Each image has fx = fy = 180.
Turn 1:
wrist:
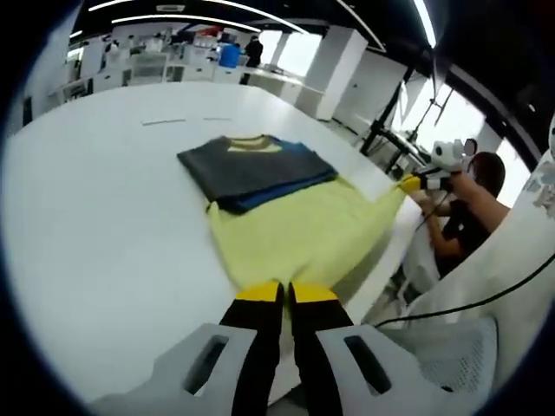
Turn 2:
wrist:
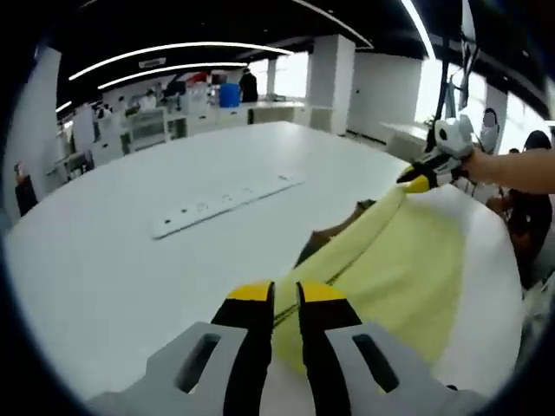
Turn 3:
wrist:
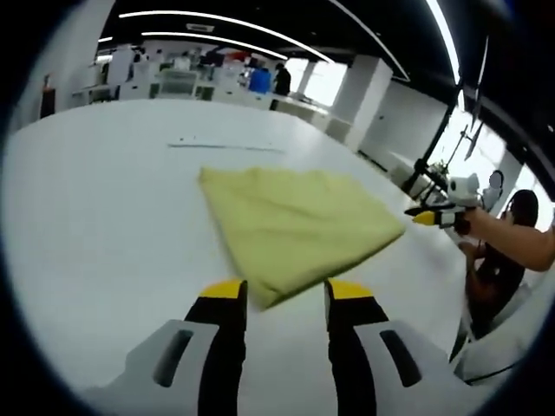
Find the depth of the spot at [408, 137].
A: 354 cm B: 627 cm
A: 354 cm
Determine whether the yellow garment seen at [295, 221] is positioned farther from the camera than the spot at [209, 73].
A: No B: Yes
A: No
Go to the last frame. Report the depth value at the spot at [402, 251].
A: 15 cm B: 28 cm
B: 28 cm
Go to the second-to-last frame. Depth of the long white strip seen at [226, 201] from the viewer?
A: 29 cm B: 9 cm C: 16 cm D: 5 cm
A: 29 cm
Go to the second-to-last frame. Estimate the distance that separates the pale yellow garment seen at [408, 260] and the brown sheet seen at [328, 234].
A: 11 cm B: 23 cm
A: 11 cm
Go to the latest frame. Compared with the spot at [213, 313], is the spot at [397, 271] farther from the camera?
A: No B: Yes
B: Yes
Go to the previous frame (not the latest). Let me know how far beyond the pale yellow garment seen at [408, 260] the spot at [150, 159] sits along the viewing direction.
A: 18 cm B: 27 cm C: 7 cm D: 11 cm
B: 27 cm
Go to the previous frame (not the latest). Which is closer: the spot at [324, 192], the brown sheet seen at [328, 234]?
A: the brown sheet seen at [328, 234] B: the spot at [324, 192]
A: the brown sheet seen at [328, 234]
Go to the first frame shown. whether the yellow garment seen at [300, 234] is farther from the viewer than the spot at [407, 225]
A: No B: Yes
A: No
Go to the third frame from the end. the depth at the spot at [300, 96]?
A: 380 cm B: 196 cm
A: 380 cm
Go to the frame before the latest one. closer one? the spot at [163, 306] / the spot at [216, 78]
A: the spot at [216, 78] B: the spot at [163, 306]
B: the spot at [163, 306]
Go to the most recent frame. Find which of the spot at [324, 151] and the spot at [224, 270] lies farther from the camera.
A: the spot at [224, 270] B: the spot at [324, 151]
B: the spot at [324, 151]
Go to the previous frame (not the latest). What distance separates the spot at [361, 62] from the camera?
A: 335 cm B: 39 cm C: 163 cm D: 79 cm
A: 335 cm
